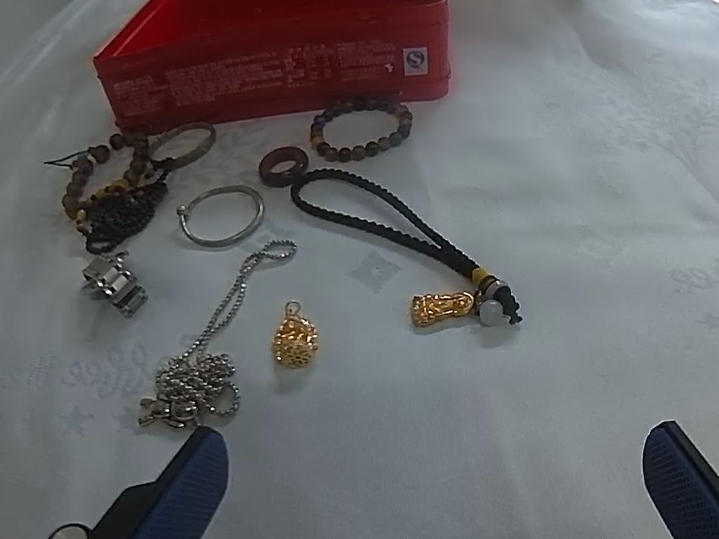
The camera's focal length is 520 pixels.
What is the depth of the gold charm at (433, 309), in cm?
21.8
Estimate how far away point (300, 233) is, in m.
0.25
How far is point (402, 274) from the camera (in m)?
0.23
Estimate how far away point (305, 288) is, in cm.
22.7
